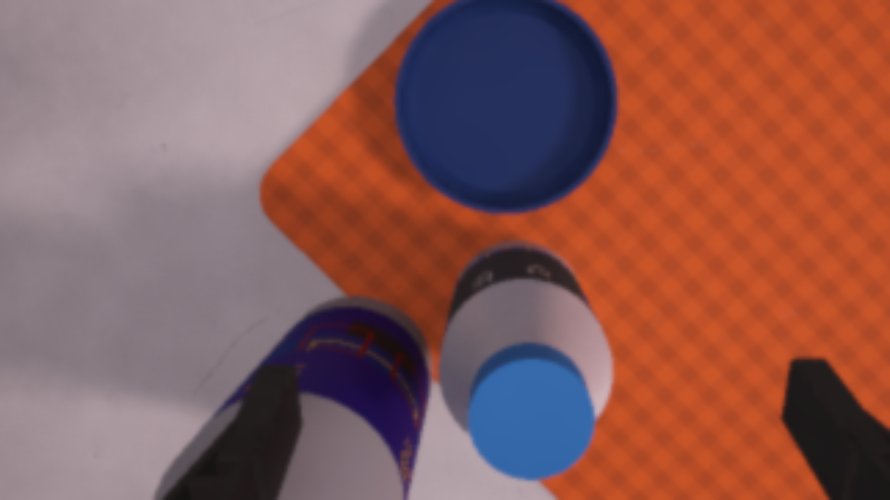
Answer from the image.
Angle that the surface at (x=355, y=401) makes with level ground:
90°
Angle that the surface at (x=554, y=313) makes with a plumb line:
27°
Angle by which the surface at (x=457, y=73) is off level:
0°
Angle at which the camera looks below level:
79°
